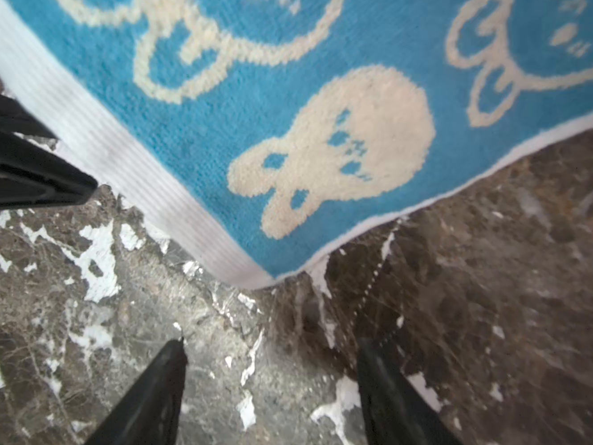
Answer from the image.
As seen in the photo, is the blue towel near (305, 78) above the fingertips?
Yes.
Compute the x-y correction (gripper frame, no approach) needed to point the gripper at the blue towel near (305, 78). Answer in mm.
Right by 12 millimeters; up by 74 millimeters.
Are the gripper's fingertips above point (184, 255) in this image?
No.
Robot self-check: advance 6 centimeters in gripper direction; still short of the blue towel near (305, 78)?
No.
